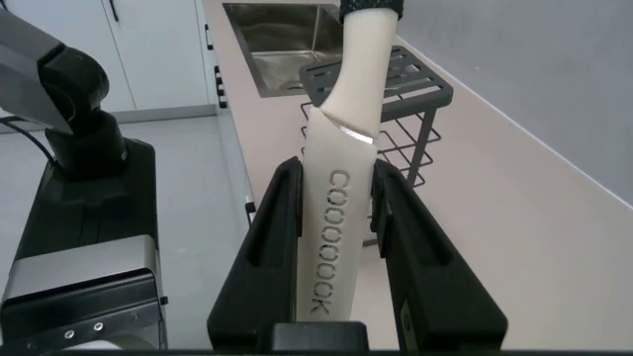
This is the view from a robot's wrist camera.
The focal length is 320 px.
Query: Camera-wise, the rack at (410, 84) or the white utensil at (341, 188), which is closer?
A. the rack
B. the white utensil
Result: B
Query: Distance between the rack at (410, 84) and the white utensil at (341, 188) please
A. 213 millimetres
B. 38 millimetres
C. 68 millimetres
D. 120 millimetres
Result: A
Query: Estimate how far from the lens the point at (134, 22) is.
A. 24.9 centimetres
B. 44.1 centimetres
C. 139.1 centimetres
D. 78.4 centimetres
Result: C
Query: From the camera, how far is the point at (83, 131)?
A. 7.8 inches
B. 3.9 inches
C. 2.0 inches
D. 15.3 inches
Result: D
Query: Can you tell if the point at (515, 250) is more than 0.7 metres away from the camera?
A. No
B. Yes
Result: A
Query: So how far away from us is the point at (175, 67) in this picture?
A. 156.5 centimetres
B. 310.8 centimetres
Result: A
